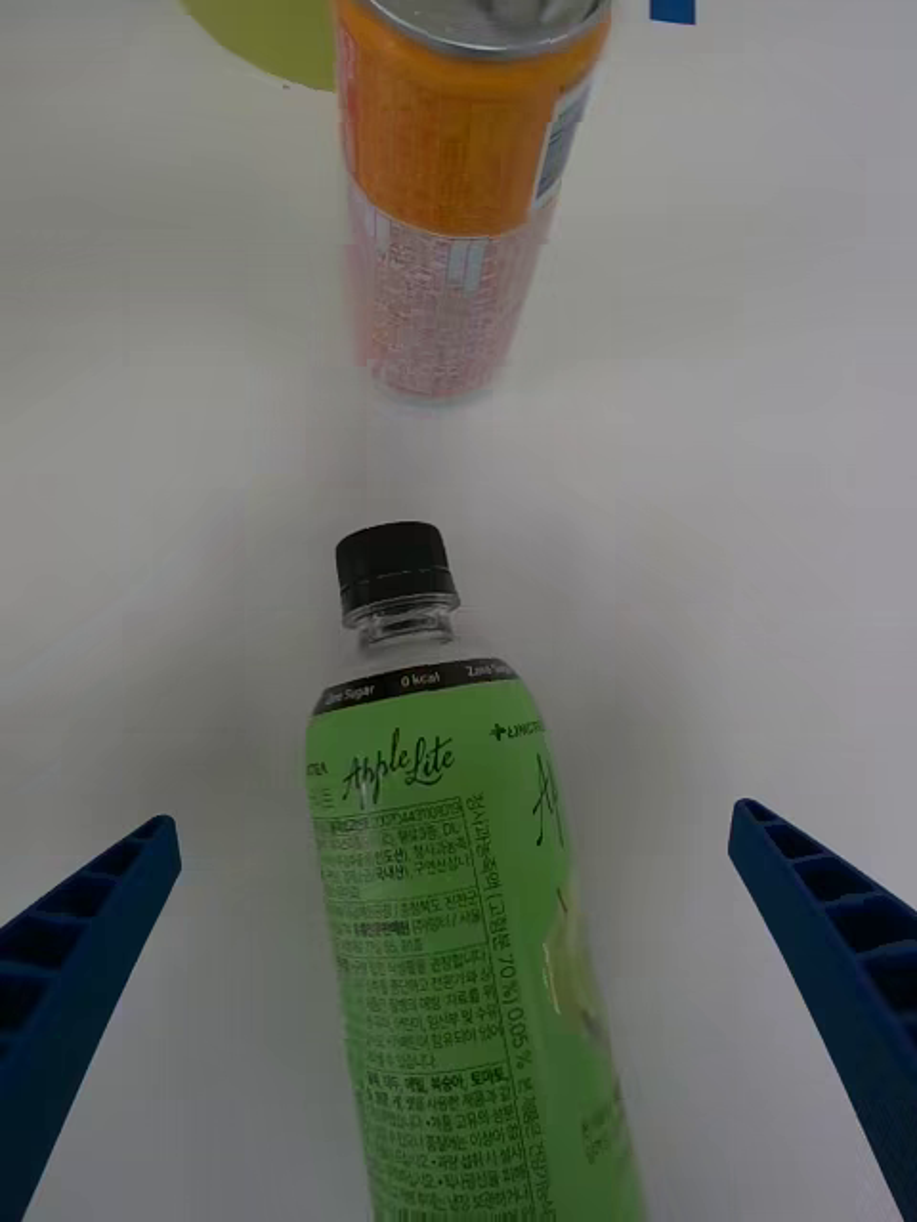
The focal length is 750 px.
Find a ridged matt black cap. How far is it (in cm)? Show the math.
Location: (371, 566)
Endpoints: (339, 572), (447, 561)
Size in the image = sqrt((447 - 339)**2 + (572 - 561)**2) = 109 px
Real size ~ 2.9 cm
Depth = focal length * real size / size in the image = 750 * 2.9 / 109 = 20.0 cm
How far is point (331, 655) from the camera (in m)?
0.235
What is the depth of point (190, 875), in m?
0.218
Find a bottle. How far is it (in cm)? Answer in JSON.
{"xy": [472, 1007], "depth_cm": 15.9}
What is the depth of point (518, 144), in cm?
14.3
